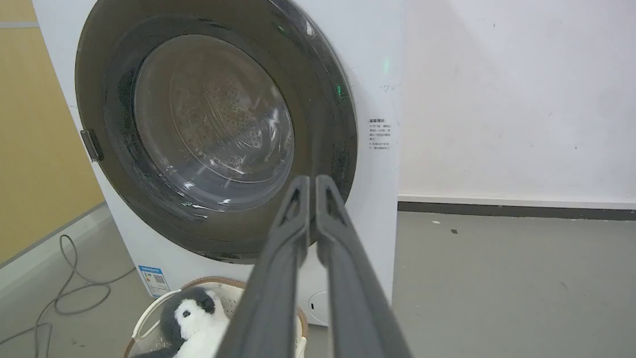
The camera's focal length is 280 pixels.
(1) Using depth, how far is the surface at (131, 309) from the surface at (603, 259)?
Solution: Somewhere around 130.7cm.
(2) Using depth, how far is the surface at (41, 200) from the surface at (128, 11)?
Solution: Somewhere around 95.0cm.
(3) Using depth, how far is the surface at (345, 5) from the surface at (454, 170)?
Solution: Somewhere around 73.9cm.
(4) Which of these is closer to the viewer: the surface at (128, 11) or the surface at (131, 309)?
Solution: The surface at (128, 11).
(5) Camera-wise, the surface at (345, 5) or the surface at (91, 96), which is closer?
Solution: Looks like the surface at (345, 5).
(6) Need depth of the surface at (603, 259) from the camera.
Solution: It's 76.6cm away.
